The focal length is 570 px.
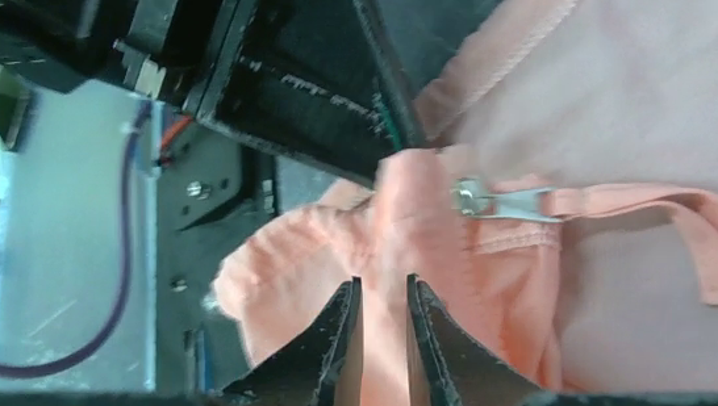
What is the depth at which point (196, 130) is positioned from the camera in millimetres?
337

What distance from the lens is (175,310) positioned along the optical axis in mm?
321

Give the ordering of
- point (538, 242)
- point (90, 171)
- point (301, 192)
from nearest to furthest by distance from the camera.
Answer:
1. point (538, 242)
2. point (301, 192)
3. point (90, 171)

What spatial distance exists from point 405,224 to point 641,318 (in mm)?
69

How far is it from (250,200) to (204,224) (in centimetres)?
4.2

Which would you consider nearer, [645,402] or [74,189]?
[645,402]

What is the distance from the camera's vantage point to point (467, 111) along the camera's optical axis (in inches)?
8.00

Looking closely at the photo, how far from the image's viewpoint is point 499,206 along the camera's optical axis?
0.17 meters

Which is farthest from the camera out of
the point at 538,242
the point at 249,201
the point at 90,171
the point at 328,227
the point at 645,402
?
the point at 90,171

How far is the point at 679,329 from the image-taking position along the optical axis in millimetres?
135

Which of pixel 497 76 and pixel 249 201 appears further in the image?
pixel 249 201

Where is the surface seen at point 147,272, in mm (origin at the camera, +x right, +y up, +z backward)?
(-131, -44, -360)

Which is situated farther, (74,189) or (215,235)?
(74,189)

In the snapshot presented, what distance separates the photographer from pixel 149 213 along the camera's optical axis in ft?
1.23

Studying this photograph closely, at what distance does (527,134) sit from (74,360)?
0.27 meters

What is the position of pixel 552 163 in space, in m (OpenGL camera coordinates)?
(0.060, 0.012, -0.173)

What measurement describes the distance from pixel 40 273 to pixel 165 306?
10.04 inches

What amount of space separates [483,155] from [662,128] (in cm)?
5.9

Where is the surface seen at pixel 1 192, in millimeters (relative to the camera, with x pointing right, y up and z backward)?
(-404, 11, -665)

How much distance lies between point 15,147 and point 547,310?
2.202 ft

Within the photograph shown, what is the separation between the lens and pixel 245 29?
0.17 meters

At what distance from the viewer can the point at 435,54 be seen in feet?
0.73

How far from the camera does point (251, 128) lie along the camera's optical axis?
0.609 feet
